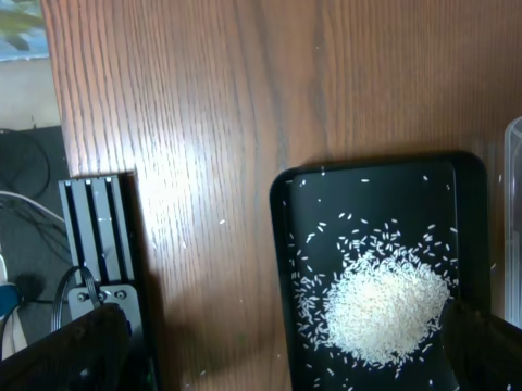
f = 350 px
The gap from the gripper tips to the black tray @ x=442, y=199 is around 296 millimetres.
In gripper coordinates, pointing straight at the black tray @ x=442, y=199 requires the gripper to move down.
